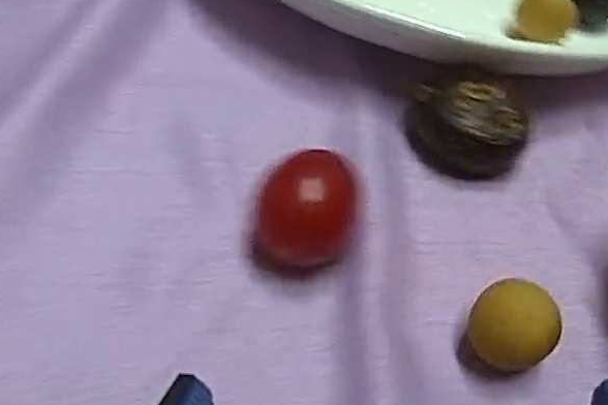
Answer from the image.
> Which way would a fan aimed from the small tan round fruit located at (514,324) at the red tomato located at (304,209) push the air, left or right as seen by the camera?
left
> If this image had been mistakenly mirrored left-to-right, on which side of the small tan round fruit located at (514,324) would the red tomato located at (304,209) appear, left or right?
right
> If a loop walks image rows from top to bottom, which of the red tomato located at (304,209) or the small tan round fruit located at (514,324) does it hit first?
the red tomato
